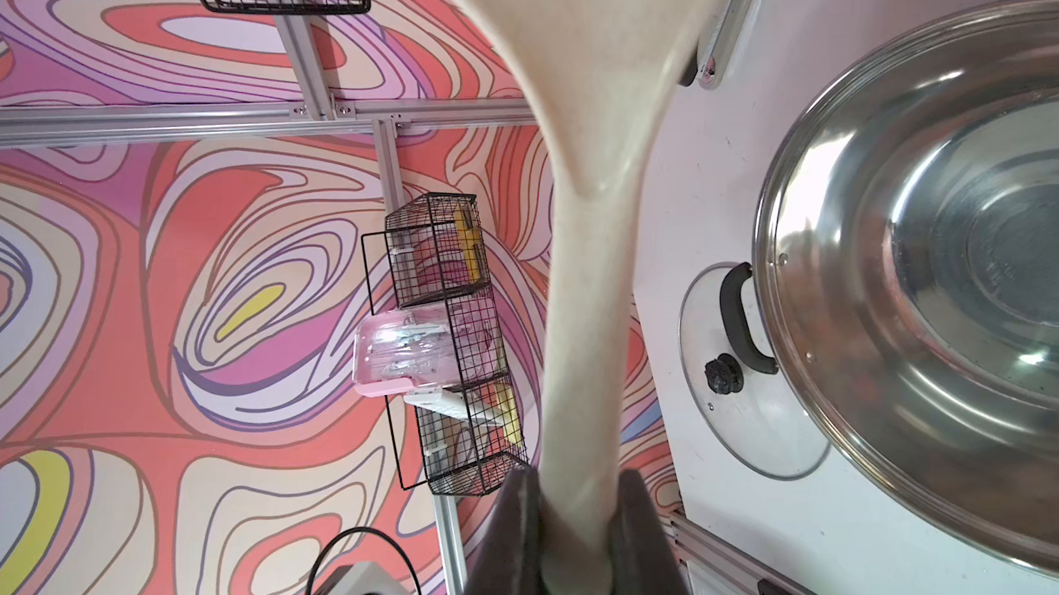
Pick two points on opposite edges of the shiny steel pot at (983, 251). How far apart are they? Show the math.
Actual span ≈ 25.7 cm
Edge pixels: (983, 7), (983, 548)
Apparent span = 548 − 7 = 541 px
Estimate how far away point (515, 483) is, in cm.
8.7
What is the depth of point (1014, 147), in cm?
27.9
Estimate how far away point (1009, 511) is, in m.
0.235
